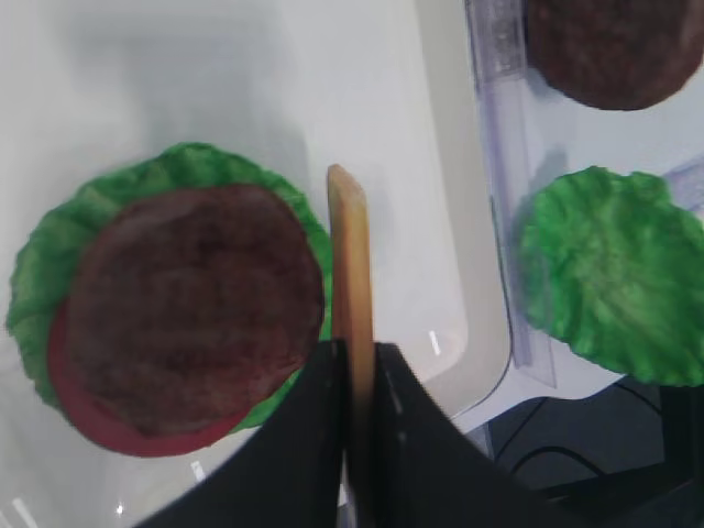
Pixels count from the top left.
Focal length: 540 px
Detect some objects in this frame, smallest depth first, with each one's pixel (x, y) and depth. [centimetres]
green toy lettuce: [42, 277]; 18.6 cm
brown toy burger patty: [189, 309]; 18.7 cm
red toy tomato slice: [96, 422]; 19.3 cm
brown toy burger patty: [602, 54]; 23.6 cm
white plastic tray: [383, 91]; 24.9 cm
green toy lettuce: [612, 270]; 27.8 cm

